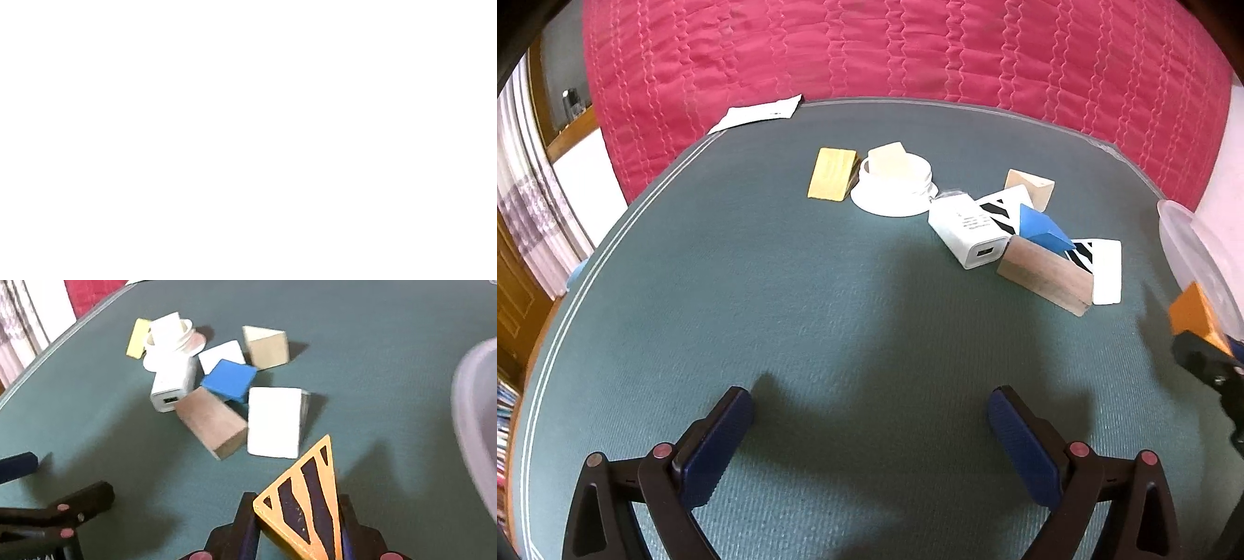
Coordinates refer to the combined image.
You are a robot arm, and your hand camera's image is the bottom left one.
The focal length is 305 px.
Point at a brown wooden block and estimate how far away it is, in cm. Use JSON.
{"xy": [214, 424], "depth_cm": 19.0}
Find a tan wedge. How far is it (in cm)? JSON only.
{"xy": [266, 346], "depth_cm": 23.3}
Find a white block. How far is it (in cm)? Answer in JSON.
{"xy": [275, 422], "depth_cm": 18.5}
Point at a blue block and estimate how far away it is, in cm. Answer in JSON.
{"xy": [230, 381], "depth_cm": 20.8}
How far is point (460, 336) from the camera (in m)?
0.259
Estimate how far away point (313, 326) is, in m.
0.287
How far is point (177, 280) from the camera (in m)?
0.452
